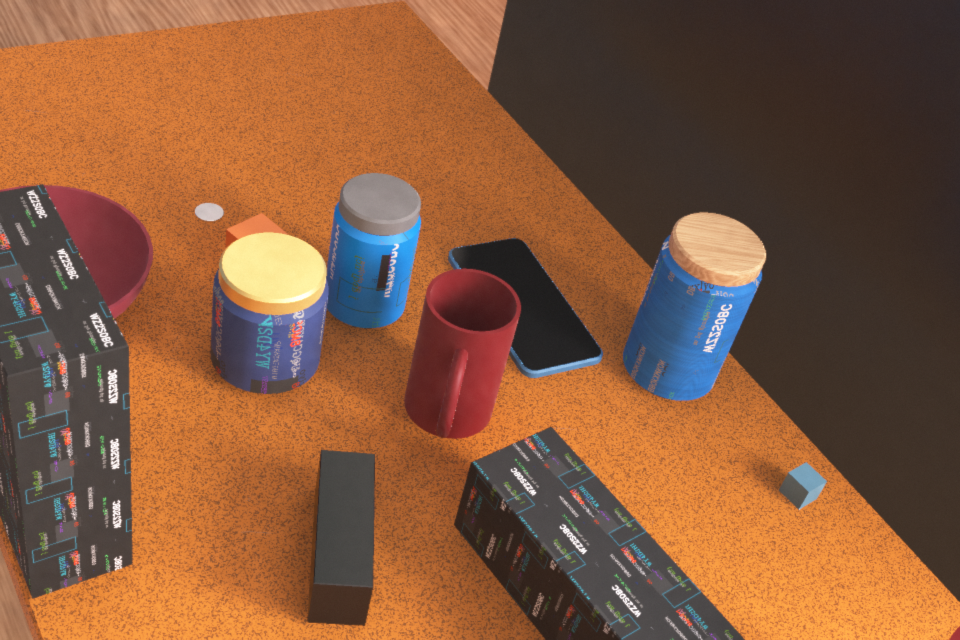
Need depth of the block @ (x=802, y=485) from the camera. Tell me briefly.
Approximately 0.896 meters.
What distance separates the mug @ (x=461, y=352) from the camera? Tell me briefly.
Approximately 0.827 meters.
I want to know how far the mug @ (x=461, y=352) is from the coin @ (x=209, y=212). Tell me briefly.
Around 0.317 meters.
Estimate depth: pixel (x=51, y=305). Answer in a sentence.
Pixel (x=51, y=305) sits about 0.647 meters away.
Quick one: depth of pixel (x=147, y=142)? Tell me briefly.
Estimated at 1.086 meters.
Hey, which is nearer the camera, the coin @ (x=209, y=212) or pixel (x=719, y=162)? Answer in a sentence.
Pretty sure it's the coin @ (x=209, y=212).
